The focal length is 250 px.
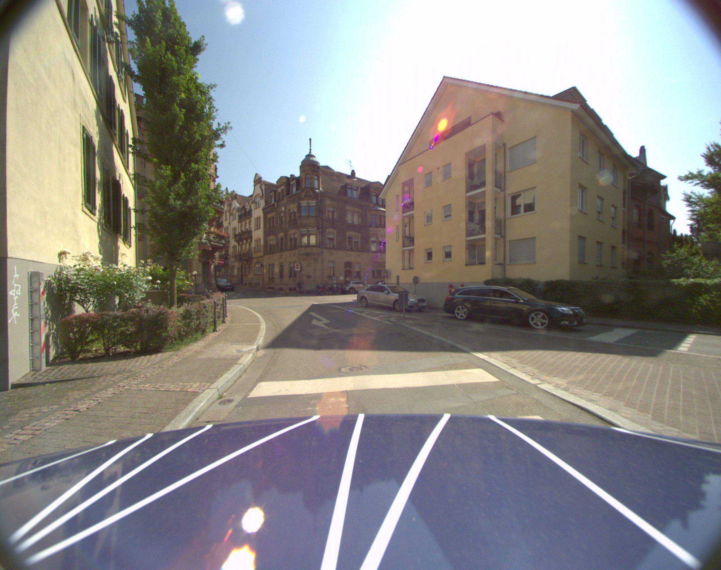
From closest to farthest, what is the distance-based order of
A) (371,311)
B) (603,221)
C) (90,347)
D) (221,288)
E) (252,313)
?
(90,347) < (252,313) < (371,311) < (603,221) < (221,288)

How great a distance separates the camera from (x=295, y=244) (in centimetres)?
3170

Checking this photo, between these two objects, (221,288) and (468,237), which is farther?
(221,288)

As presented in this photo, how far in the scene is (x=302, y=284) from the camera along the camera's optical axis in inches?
1191

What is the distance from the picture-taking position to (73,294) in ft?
15.2

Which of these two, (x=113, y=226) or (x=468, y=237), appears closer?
(x=113, y=226)

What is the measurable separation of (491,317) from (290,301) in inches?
586

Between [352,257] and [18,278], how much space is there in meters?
29.8

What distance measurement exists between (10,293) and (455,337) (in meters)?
8.46

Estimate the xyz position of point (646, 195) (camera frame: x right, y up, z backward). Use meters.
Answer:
(23.28, 7.54, -20.72)

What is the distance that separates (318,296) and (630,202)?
26722mm

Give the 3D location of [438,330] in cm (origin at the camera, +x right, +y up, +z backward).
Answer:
(251, -141, -828)

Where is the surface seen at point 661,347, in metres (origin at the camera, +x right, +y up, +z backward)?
(7.70, -1.54, -6.51)

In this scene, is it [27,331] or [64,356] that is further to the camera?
[64,356]

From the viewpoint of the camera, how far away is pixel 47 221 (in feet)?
14.6

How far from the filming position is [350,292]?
28.4 metres

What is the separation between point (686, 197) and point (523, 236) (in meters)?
11.1

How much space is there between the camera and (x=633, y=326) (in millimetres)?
9383

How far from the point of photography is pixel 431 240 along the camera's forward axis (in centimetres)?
1823

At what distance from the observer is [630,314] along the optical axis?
10.1 metres

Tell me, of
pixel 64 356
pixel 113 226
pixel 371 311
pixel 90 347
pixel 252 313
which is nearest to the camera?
pixel 64 356

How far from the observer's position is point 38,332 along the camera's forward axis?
3939 millimetres

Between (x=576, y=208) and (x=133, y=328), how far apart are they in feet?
59.4
